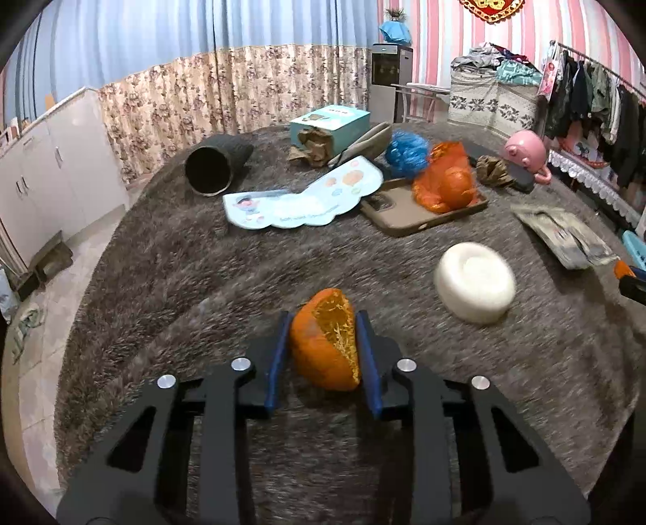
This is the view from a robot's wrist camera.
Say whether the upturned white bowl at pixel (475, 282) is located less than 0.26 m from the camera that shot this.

Yes

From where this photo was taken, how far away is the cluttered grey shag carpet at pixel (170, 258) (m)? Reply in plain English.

About 0.17 m.

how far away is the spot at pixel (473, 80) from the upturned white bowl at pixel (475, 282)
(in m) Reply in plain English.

Best guess: 2.20 m.

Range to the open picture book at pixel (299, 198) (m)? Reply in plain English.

It's 0.23 m away.

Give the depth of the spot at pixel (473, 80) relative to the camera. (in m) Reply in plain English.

That's 1.36 m.

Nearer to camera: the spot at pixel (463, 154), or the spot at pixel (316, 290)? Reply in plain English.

The spot at pixel (316, 290), I think.

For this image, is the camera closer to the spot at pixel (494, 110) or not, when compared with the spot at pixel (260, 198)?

No

